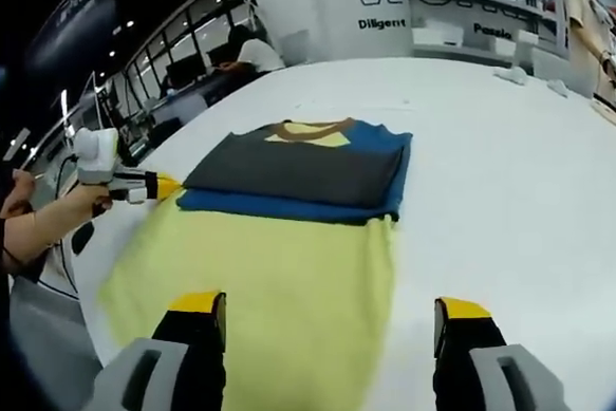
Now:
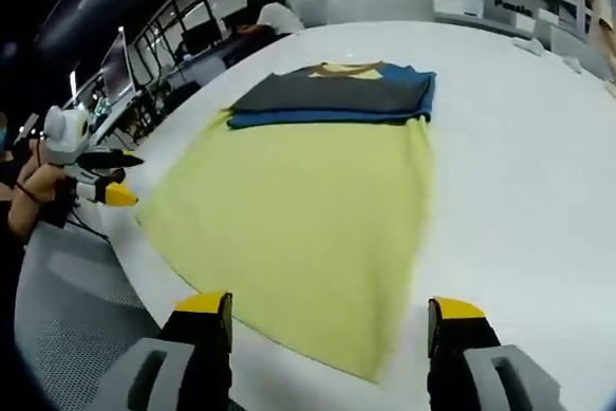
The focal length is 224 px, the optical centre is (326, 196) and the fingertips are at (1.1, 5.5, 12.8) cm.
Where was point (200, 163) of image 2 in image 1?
[150, 247]
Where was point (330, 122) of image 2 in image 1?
[282, 217]
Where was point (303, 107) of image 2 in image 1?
[255, 190]
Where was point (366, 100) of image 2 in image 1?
[324, 185]
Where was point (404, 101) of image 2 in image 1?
[367, 190]
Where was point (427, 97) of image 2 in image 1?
[397, 181]
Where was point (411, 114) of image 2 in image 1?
[374, 212]
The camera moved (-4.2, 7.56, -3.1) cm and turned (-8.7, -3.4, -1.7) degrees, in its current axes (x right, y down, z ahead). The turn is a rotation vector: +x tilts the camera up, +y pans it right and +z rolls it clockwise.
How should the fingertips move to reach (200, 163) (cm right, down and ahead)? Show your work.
Same point in image 1: (150, 247)
Lens distortion: too large to triangulate
Estimated depth ~ 28.0 cm
Right of the camera ~ -18.0 cm
Down from the camera ~ -4.7 cm
From the fingertips = (right, down, depth) - fingertips = (-18.0, -4.7, 28.0) - (1.1, 5.5, 12.8) = (-19.1, -10.2, 15.2) cm
Between the fingers? no
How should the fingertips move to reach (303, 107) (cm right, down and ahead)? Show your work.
Same point in image 1: (255, 190)
Lens distortion: too large to triangulate
Estimated depth ~ 28.8 cm
Right of the camera ~ -3.1 cm
Down from the camera ~ -12.2 cm
From the fingertips = (right, down, depth) - fingertips = (-3.1, -12.2, 28.8) - (1.1, 5.5, 12.8) = (-4.2, -17.7, 16.0) cm
Between the fingers? no
